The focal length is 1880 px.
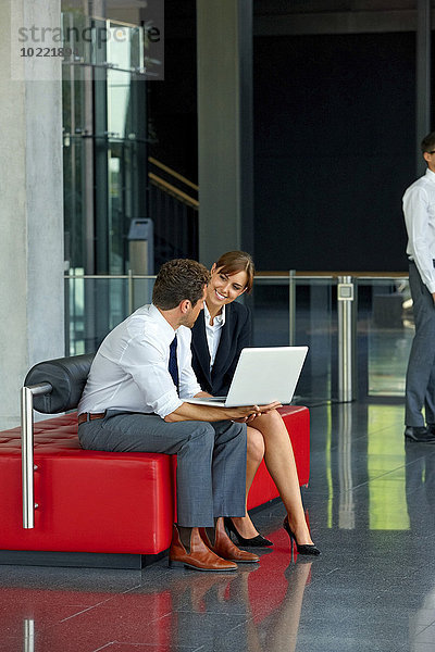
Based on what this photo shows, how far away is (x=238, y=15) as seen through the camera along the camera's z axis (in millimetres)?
13792

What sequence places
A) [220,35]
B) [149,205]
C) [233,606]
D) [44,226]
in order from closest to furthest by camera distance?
[233,606] < [44,226] < [220,35] < [149,205]

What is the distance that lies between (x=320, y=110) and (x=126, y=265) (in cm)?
963

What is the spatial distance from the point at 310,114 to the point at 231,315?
29.5 m

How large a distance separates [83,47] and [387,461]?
682 inches

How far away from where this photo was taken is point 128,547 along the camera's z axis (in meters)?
6.97

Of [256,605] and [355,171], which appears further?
[355,171]

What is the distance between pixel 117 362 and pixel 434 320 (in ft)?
17.0

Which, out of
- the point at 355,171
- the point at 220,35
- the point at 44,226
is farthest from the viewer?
the point at 355,171

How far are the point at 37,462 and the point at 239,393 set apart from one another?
83 centimetres

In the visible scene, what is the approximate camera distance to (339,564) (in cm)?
718

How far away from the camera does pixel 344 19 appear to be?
117ft

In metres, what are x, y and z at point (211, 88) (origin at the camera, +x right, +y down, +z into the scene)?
(-0.04, -1.78, 14.04)

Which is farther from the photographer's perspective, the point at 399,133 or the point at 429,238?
the point at 399,133

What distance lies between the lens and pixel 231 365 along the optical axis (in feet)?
27.7

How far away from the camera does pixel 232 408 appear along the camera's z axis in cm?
701

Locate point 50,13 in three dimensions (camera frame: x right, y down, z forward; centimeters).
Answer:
(-101, -189, 1132)

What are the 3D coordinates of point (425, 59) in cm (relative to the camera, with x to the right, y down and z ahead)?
(322, -413, 2902)

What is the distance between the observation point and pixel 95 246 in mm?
28430

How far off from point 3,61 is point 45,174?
762mm

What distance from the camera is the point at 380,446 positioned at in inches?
463

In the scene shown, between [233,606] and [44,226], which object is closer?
[233,606]

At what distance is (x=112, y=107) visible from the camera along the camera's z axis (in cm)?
2856
